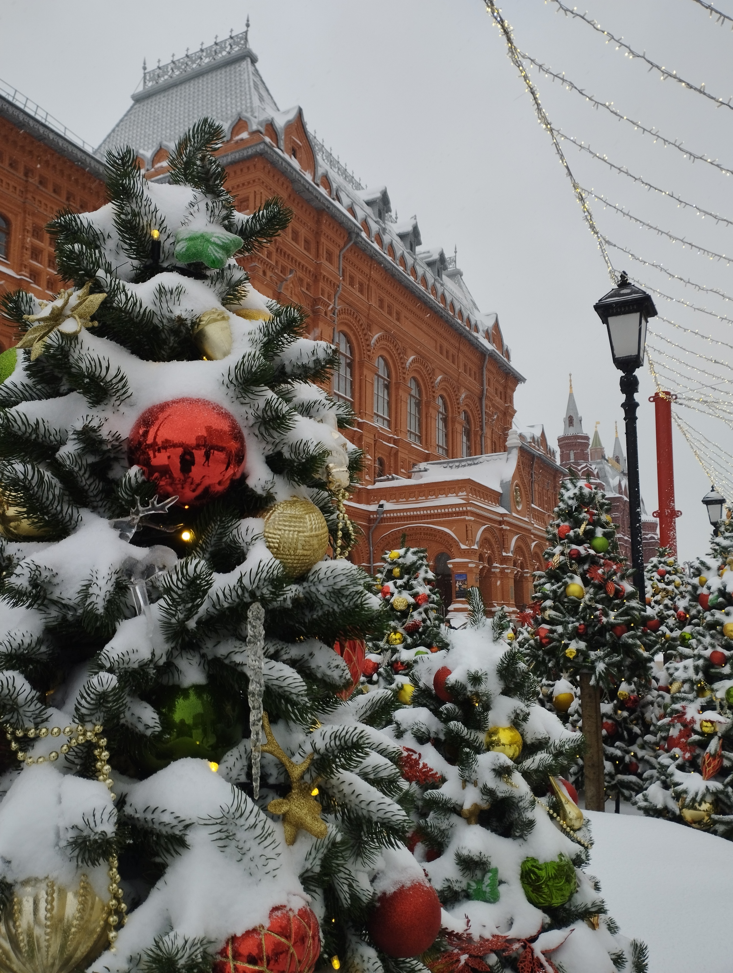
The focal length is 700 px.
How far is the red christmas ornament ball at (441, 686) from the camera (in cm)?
251.4
